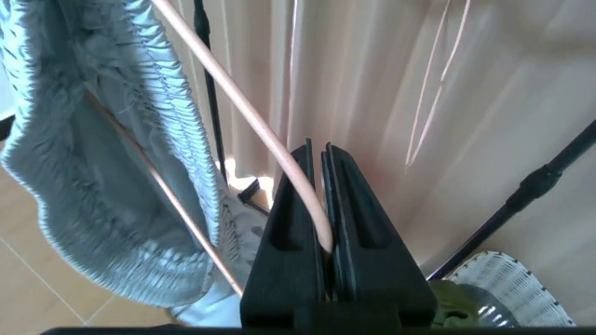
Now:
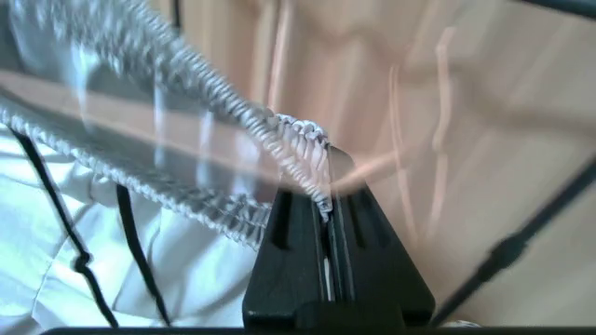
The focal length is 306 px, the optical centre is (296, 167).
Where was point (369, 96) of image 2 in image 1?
[401, 39]
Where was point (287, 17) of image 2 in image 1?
out of view
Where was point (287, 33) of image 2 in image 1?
out of view
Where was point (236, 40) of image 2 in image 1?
out of view
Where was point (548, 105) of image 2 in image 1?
out of view
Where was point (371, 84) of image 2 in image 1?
[403, 26]
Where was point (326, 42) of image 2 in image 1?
out of view
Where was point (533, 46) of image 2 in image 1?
out of view
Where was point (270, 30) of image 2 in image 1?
out of view
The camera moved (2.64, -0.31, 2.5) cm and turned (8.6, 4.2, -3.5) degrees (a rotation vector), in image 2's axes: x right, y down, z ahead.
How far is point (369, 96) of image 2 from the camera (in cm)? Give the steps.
Match in image 1: (401, 39)
Lens distortion: small
With the camera's turn undone = (401, 39) rotated by (-8.6, -4.2, 3.5) degrees = (378, 98)
Disparity in x = 378 - 369 = 9 px, too small to triangulate
Depth ≈ 63.4 cm
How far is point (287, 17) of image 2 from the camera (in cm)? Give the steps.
Match in image 1: out of view, so can't triangulate
Depth ≈ 61.6 cm
